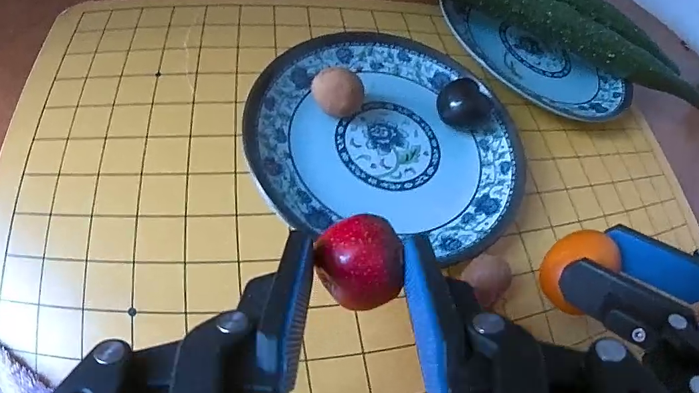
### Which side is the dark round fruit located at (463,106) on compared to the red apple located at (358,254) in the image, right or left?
Right.

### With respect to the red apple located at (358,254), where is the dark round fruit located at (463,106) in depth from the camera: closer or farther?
Farther.

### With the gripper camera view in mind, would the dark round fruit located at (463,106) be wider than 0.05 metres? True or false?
False.

